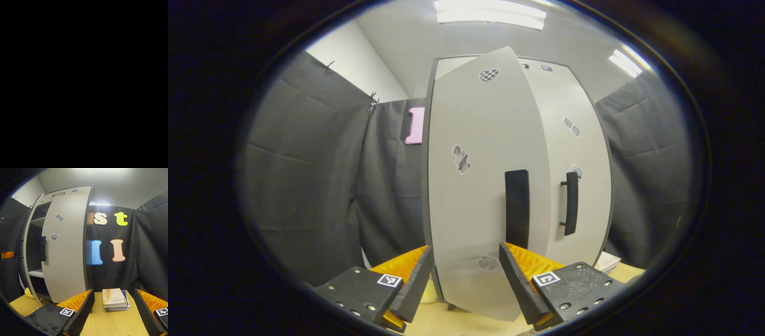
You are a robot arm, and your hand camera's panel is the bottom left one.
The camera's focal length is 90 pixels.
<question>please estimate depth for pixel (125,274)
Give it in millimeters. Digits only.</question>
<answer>932</answer>
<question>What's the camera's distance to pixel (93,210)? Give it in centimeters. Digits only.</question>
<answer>70.5</answer>
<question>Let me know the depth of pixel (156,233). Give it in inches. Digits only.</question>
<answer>24.4</answer>
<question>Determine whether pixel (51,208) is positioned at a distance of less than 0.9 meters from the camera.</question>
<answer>Yes</answer>
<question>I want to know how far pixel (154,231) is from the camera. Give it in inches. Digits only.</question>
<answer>25.4</answer>
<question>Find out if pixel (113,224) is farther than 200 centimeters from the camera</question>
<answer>No</answer>
